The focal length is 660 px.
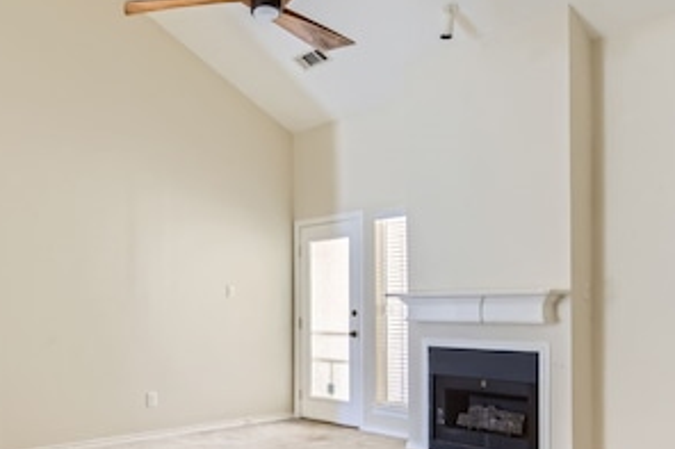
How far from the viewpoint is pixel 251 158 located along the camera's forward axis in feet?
21.0

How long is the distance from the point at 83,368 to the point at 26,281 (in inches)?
31.7

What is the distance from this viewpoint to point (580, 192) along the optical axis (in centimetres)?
459

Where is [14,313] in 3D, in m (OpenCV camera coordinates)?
(-2.35, 0.64, 4.53)

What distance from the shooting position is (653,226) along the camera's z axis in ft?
14.6

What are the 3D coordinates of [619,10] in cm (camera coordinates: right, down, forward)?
(172, -129, 460)

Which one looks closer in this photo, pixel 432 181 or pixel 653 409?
pixel 653 409

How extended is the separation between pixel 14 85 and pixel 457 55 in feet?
10.7

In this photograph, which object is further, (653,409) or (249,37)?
(249,37)

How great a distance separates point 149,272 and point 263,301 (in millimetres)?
1276

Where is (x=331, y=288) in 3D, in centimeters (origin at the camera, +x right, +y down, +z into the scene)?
(-8, 63, 636)

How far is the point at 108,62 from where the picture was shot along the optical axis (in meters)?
5.40

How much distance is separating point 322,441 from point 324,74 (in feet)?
10.0

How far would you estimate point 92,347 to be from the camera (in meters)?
4.94

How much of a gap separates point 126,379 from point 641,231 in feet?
12.7

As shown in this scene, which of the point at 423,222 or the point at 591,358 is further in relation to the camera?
the point at 423,222

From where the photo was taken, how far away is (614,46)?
188 inches

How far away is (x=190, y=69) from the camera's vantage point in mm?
6005

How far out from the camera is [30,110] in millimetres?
4846

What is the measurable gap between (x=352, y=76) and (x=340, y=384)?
2.74m

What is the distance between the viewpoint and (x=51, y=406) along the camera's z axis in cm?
464
